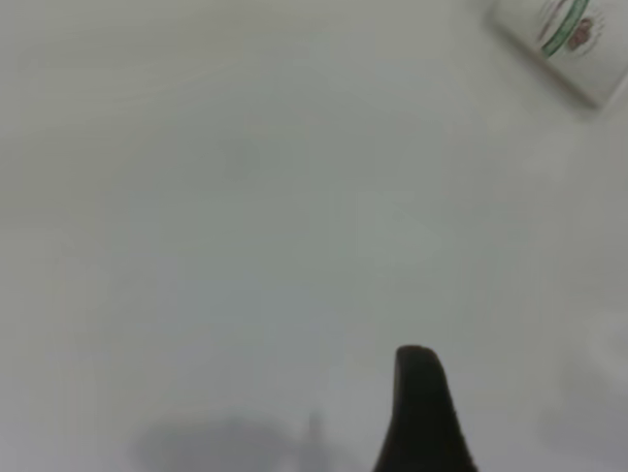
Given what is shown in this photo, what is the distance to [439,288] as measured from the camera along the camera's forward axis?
475mm

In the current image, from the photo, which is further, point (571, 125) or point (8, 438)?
point (571, 125)

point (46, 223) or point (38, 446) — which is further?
point (46, 223)

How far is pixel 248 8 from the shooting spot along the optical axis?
0.537 m

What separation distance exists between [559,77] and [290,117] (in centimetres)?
23.1

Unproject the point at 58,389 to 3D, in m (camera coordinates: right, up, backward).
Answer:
(-0.173, -0.105, -0.431)

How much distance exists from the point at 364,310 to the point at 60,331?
0.707 ft

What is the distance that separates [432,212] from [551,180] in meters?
0.102

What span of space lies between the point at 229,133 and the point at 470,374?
259 millimetres

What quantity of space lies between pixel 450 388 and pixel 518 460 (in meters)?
0.066

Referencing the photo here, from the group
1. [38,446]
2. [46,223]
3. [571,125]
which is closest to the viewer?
[38,446]

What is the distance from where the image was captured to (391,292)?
0.471 m

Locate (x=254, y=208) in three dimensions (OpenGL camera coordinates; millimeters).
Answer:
(-46, 21, -483)

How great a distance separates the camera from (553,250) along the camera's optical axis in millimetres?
491

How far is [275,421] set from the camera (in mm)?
437

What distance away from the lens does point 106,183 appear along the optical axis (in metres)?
0.480

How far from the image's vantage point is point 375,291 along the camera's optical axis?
1.543ft

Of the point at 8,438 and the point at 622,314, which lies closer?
the point at 8,438

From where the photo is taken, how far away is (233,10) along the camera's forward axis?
0.535 meters

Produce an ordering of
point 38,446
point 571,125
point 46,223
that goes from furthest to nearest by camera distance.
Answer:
point 571,125
point 46,223
point 38,446

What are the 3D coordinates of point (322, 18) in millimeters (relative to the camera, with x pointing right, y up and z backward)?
(7, 184, -539)

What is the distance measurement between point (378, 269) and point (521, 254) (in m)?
0.112

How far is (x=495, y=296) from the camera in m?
0.476
